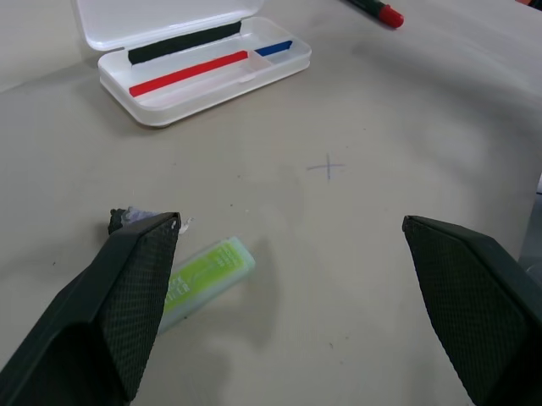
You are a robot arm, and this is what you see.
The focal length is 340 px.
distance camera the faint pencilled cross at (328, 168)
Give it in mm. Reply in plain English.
The range from the camera to the faint pencilled cross at (328, 168) is 250 mm.
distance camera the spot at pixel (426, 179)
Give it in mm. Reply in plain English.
The range from the camera to the spot at pixel (426, 179) is 260 mm.
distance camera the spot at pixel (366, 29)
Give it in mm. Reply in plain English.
The range from the camera to the spot at pixel (366, 29) is 423 mm.
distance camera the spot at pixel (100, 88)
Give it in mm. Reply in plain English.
The range from the camera to the spot at pixel (100, 88) is 270 mm.
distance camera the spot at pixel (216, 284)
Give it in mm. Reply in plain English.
The range from the camera to the spot at pixel (216, 284) is 176 mm.
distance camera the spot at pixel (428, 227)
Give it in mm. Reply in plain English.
The range from the camera to the spot at pixel (428, 227) is 90 mm.
